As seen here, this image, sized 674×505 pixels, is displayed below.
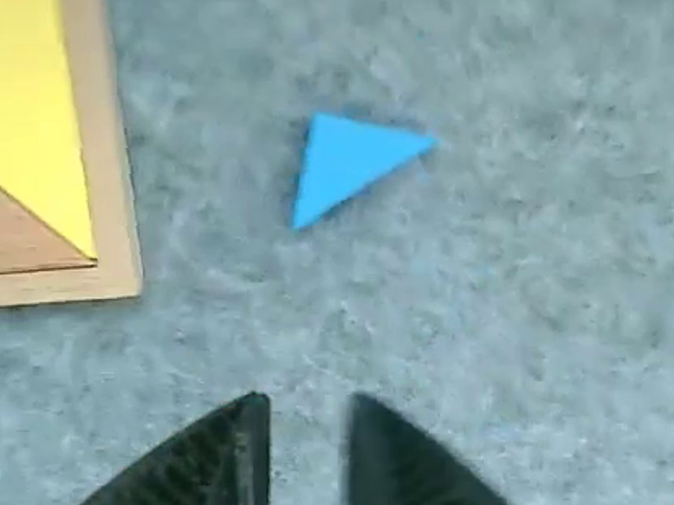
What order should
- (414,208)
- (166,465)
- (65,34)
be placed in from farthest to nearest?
(414,208), (65,34), (166,465)

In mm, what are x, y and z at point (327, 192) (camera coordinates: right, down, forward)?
(-3, -17, 207)

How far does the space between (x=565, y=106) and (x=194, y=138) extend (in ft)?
0.348

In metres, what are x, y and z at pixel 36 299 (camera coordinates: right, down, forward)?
(-0.087, 0.014, 0.210)

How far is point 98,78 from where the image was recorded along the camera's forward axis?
198 mm

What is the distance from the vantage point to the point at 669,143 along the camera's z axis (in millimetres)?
214

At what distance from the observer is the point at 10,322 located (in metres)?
0.221

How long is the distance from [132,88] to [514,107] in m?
0.108

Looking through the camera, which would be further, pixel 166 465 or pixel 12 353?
pixel 12 353

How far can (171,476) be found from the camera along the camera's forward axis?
0.101 metres

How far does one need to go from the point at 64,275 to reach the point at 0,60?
2.36 inches

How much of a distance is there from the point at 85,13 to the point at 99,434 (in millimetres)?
126

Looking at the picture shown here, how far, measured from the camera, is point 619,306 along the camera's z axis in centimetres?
22.4

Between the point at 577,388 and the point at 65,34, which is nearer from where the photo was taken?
the point at 65,34

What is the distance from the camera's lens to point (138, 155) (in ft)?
0.692

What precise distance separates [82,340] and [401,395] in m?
0.101

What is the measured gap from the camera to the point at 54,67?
0.196m

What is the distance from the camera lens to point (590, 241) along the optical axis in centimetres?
21.9

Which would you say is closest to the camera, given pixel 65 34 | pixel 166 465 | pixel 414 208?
pixel 166 465

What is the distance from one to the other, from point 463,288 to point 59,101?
127 mm

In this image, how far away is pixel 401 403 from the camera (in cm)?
22.9

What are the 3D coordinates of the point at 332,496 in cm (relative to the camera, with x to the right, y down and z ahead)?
(-0.2, 7.9, 23.5)
